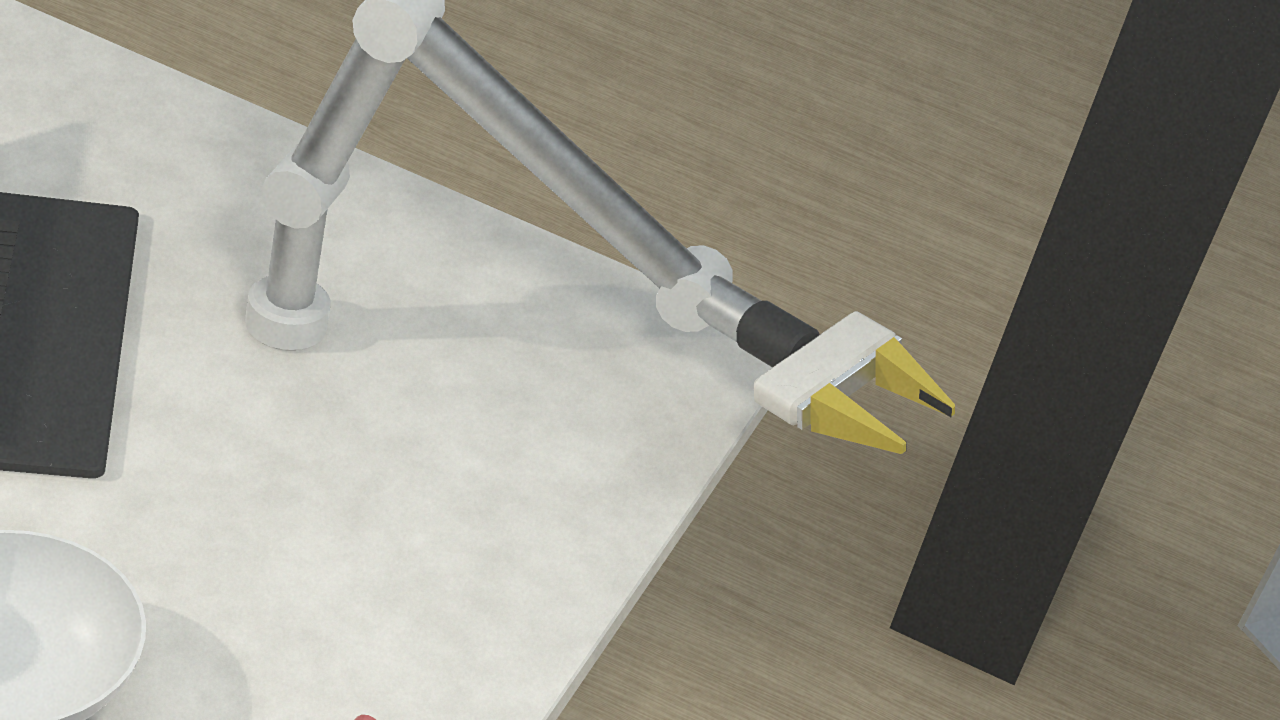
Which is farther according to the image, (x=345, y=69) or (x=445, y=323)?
(x=445, y=323)

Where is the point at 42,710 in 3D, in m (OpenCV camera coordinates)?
(-0.408, 0.239, 1.544)

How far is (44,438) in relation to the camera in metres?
1.74

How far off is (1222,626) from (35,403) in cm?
170.5

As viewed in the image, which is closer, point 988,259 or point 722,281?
point 722,281

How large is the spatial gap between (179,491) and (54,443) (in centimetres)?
10.2

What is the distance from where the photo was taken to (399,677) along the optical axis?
164.2 cm

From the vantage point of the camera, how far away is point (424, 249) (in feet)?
6.75

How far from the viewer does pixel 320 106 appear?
1.78 m

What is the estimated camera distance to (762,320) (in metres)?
1.87

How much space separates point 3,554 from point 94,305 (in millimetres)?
333

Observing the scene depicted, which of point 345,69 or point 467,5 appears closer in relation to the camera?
point 345,69

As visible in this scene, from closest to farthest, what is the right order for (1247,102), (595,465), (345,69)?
(345,69) < (595,465) < (1247,102)

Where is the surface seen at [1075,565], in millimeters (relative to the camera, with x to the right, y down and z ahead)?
(568, 268, 2951)

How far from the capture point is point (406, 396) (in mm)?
1891

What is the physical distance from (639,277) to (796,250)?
132.1 cm

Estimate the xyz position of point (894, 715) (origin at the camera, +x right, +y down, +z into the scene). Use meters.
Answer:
(0.300, 0.419, 2.666)

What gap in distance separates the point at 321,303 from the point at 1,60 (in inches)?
19.02

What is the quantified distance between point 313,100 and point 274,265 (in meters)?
1.61

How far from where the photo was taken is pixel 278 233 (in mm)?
1854

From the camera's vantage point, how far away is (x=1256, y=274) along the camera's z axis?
3.61 metres

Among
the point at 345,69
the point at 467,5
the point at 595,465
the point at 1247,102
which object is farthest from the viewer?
the point at 467,5

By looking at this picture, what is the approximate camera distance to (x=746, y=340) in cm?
187.6
